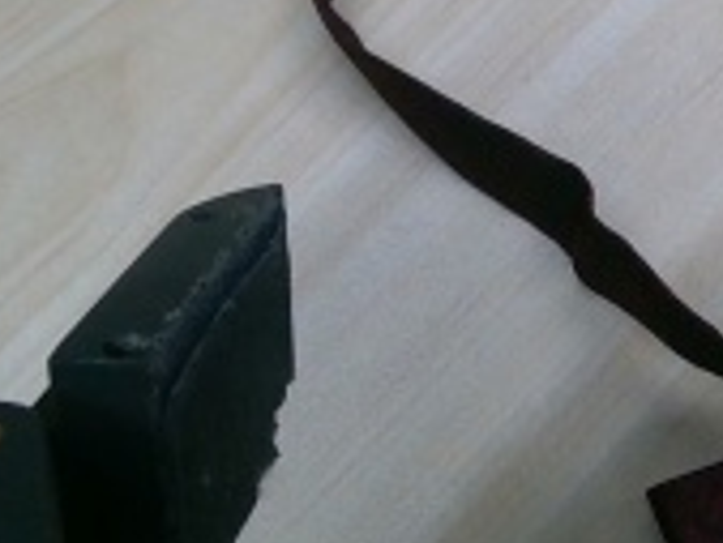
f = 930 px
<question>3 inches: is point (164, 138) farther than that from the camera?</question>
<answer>yes</answer>
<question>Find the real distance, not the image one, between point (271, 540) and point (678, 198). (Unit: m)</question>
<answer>That's roughly 0.085 meters.</answer>
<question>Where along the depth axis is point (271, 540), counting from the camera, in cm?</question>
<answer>It's 14.9 centimeters away.</answer>
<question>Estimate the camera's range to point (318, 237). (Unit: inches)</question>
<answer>Looks like 6.4 inches.</answer>
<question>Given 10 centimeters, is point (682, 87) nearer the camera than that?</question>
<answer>no</answer>
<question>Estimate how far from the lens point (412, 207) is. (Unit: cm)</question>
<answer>About 16.0 centimeters.</answer>
